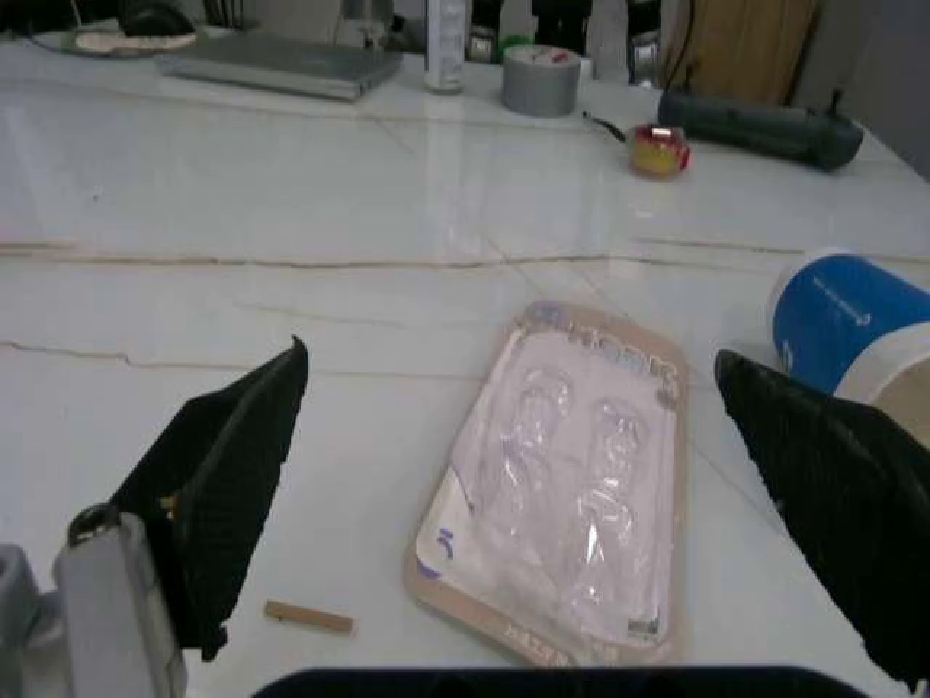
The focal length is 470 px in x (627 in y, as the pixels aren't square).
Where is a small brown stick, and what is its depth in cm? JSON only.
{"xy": [308, 618], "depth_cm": 18.6}
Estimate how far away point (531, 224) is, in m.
0.418
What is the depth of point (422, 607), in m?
0.193
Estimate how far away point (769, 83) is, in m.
1.830
